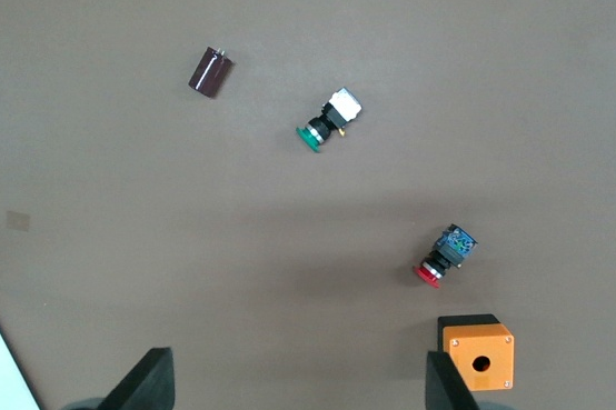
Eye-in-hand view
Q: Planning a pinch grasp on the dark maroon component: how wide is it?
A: About 3.3 centimetres
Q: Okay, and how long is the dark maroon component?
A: About 5.4 centimetres
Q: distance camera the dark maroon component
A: About 49.7 centimetres
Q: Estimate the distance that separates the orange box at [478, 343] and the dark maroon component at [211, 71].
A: About 44.9 centimetres
